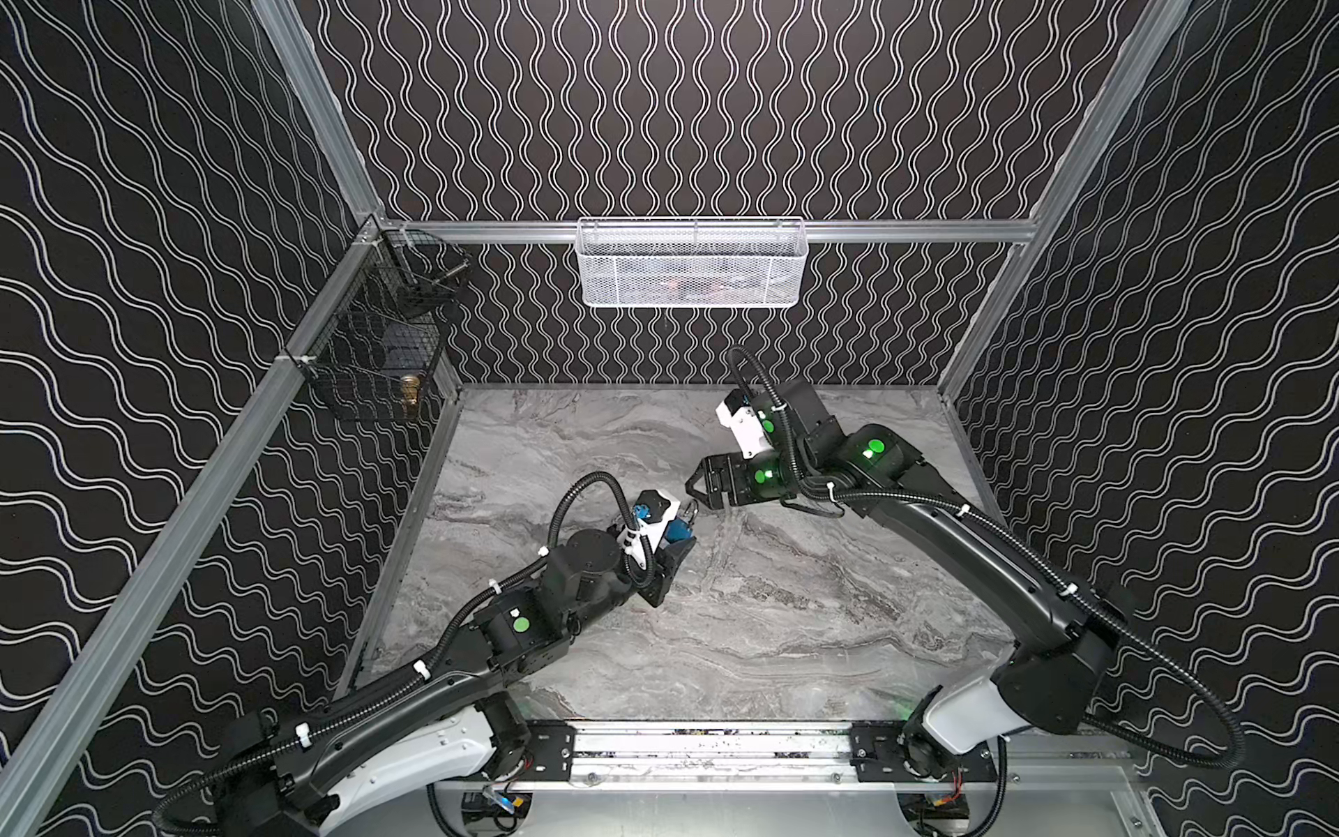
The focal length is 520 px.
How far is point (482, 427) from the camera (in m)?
1.148
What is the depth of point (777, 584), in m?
0.924
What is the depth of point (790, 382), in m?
0.566
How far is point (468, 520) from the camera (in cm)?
99.8
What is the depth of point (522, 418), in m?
1.166
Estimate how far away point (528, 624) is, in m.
0.530
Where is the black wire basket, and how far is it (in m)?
(369, 356), 0.942 m
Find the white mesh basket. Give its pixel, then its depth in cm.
(766, 273), 88.3 cm
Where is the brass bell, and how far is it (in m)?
(409, 383), 0.821 m
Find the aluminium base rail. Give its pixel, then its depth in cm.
(607, 756), 76.7 cm
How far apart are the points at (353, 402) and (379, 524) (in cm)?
23.5
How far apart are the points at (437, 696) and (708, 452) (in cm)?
73.0
